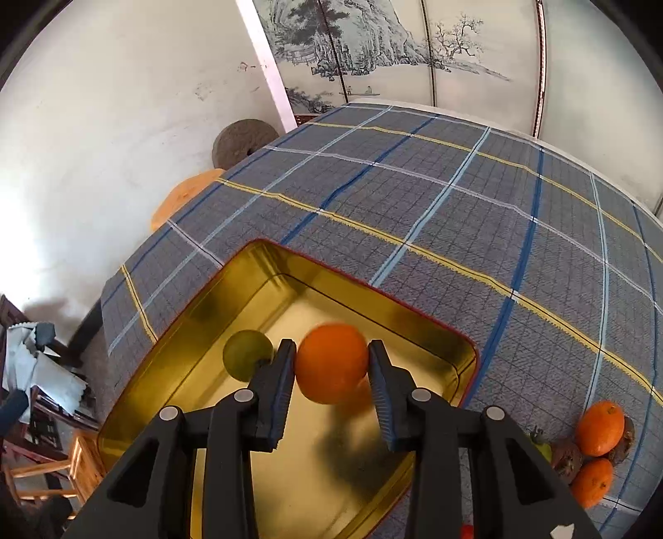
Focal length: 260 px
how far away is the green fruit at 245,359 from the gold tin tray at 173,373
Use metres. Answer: Approx. 0.079m
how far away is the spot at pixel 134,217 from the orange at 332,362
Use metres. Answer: Approx. 1.586m
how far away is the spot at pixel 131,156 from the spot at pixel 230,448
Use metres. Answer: Approx. 1.548m
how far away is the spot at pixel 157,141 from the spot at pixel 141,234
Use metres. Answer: Approx. 0.563m
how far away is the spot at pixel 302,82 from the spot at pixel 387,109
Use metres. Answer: Approx. 1.120m
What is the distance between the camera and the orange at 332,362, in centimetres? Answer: Approx. 10.2cm
